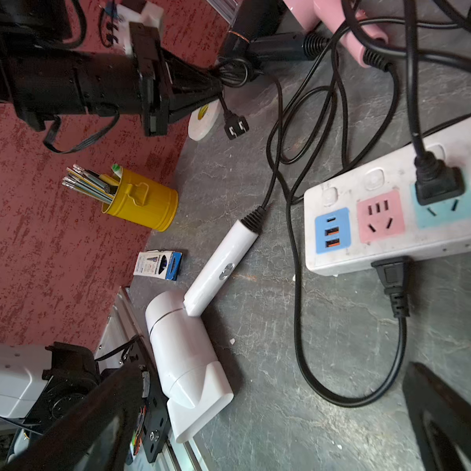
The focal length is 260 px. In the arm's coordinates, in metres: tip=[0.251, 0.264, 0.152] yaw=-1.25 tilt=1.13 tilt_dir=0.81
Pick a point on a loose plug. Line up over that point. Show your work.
Loose plug: at (391, 278)
Going straight down, the gripper lands at: (415, 377)
Gap right in the picture ≈ 0.005 m, after correcting for the viewing angle (in raw pixels, the point is left of the landing spot)
Gap up in the picture ≈ 0.060 m
Picture right, in the arm's axes = (cos(yaw), sin(yaw)) = (cos(-1.25), sin(-1.25)) = (0.315, -0.949)
Picture up, in the arm's axes = (-sin(yaw), cos(yaw)) = (0.949, 0.315)
Move = gap right × picture right + gap up × picture up = 0.005 × (0.315, -0.949) + 0.060 × (0.949, 0.315) = (0.059, 0.014) m
New position = tip + move = (0.251, 0.264) + (0.059, 0.014) = (0.310, 0.278) m
Distance to move = √(0.059² + 0.014²) = 0.061 m
Already lined up (within 0.02 m)? 0.061 ≥ 0.02, so no
